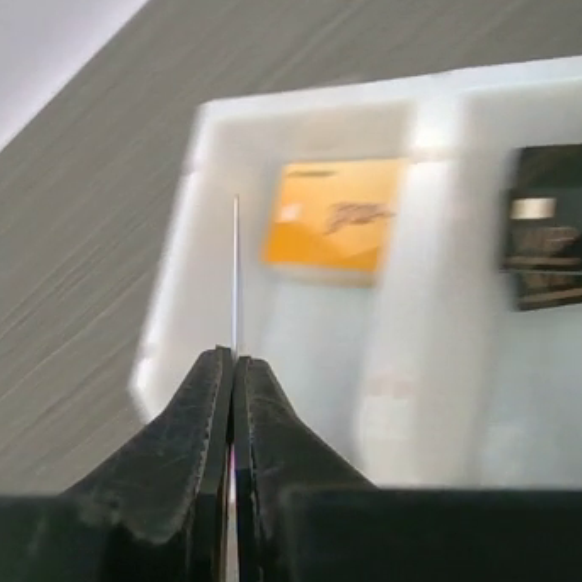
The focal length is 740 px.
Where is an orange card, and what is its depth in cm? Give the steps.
Position in the image: (336, 218)
Opposite edges: (323, 269), (338, 162)
Span in pixels = sqrt((338 - 323)**2 + (269 - 162)**2) = 108 px
Actual span ~ 5.3 cm
Depth = focal length * actual span / span in pixels = 740 * 5.3 / 108 = 36.3 cm
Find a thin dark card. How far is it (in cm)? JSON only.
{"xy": [235, 263], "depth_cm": 35.5}
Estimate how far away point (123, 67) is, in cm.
52.5
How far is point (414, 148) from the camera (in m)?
0.277
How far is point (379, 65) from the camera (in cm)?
39.6
